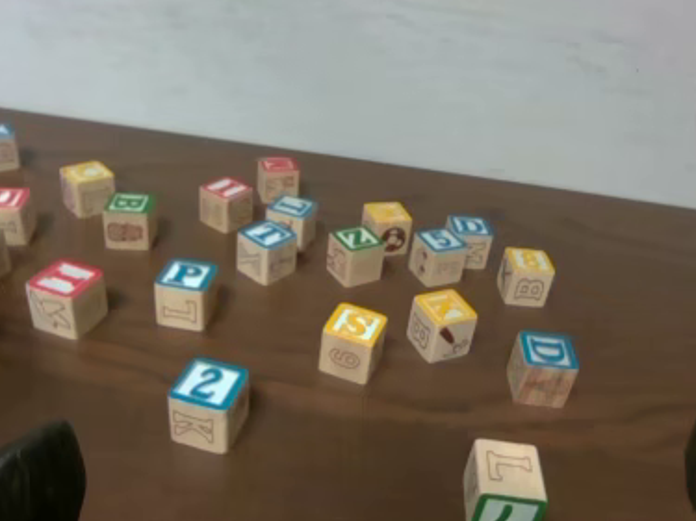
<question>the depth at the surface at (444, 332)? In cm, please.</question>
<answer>35.6</answer>
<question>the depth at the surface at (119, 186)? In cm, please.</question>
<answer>51.3</answer>
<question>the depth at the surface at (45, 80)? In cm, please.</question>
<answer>61.1</answer>
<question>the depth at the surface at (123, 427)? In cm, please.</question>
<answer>30.4</answer>
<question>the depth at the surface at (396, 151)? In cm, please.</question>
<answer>61.5</answer>
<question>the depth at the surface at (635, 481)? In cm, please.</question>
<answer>30.7</answer>
